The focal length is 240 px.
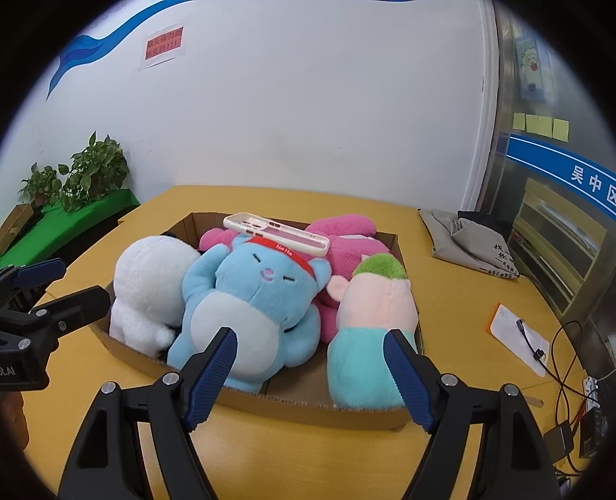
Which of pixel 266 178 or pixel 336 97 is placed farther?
pixel 266 178

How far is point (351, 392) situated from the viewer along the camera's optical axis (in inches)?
7.42

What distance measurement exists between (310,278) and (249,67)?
880 mm

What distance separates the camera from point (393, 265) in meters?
0.259

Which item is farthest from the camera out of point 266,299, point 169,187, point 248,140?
point 169,187

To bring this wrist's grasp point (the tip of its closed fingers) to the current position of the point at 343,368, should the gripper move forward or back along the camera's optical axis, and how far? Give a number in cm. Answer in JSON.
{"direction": "forward", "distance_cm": 7.7}

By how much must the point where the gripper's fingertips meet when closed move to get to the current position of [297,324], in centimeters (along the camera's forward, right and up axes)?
(15.1, -1.5, -3.5)

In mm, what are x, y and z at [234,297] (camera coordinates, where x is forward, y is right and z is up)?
(229, -76, -32)

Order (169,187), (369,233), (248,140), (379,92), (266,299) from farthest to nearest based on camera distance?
(169,187) > (248,140) > (379,92) > (369,233) > (266,299)

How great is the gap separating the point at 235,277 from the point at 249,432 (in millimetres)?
179

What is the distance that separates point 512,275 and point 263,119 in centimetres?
100.0

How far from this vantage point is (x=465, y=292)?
1.481ft

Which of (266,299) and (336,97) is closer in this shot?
(266,299)

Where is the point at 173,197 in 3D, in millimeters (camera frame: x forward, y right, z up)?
(810, -545, 274)

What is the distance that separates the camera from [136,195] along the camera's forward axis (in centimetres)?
99.1

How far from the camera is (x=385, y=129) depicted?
741 millimetres

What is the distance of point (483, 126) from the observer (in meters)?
0.632

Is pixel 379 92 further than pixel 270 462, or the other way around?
pixel 379 92

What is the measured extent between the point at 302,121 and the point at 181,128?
539 millimetres

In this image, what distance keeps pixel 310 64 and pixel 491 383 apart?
1028mm

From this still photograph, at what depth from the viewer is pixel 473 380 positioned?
27.1cm

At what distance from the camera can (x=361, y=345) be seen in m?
0.211

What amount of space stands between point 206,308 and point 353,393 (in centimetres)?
16.6

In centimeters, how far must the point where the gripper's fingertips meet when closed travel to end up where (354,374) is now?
9.8

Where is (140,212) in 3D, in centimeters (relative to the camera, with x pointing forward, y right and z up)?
(68.6, -61.7, 19.4)

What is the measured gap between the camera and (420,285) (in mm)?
462

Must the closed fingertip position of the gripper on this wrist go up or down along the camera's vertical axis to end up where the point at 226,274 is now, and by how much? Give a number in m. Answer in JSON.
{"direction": "up", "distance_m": 0.028}
